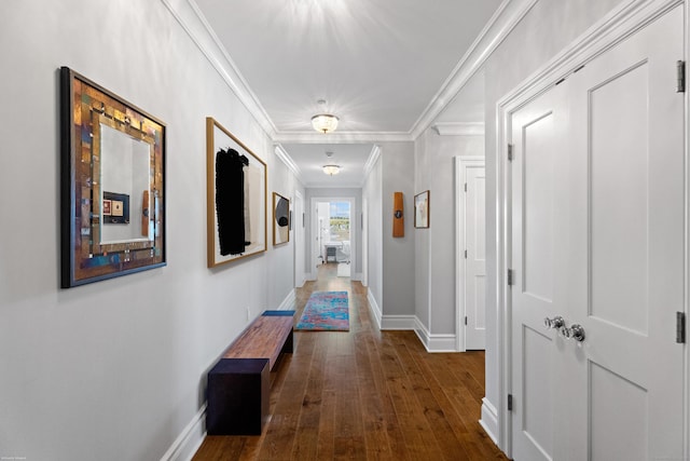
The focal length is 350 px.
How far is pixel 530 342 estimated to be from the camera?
187cm

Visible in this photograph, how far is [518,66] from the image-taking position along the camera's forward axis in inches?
76.9

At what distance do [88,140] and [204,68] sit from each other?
1330 mm

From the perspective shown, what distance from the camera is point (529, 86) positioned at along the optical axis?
1.82 metres

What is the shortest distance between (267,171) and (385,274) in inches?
79.3

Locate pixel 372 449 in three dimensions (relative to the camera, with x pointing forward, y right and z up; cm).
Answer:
(212, 17, -133)

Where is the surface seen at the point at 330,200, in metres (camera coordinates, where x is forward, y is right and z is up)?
(9.12, -0.38, 0.79)

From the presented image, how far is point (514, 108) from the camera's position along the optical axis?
199 cm

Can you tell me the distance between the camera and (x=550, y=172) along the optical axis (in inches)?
66.4

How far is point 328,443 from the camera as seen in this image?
2.18 metres

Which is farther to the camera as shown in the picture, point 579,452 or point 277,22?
point 277,22

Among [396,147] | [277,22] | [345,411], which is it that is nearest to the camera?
[277,22]

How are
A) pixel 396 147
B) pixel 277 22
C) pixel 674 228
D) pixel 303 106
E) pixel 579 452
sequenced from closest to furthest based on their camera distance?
pixel 674 228 → pixel 579 452 → pixel 277 22 → pixel 303 106 → pixel 396 147

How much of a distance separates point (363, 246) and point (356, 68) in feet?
19.0

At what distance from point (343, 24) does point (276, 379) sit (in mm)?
2800

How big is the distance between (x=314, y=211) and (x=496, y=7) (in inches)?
290

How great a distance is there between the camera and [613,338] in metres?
1.30

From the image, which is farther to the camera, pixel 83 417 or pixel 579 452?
pixel 579 452

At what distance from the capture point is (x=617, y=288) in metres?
1.29

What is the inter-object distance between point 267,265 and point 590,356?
3.46 m

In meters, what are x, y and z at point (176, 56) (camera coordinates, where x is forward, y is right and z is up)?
(1.88, -0.91, 0.94)

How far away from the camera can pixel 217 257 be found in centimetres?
241

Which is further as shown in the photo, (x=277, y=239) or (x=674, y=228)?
(x=277, y=239)
